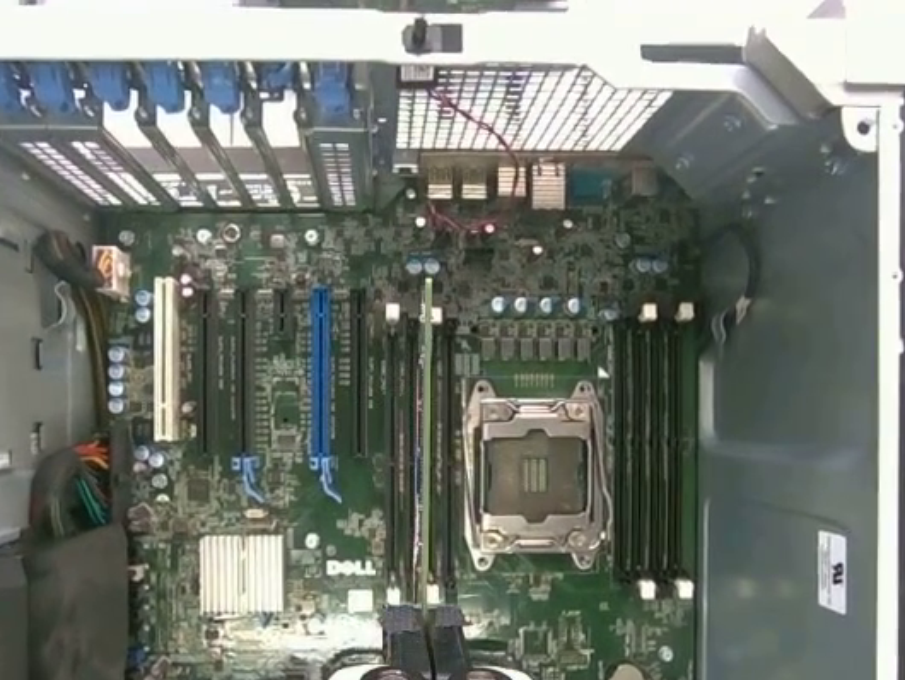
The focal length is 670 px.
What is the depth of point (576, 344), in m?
0.369
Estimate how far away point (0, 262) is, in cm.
27.5
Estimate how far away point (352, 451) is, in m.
0.362
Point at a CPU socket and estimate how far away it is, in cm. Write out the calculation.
Location: (535, 451)
Opposite edges: (535, 399), (538, 553)
Size in pixels = √((538 - 535)² + (553 - 399)²) = 154 px
True size ≈ 8.4 cm
Depth = focal length · true size / size in pixels = 670 · 8.4 / 154 = 36.5 cm
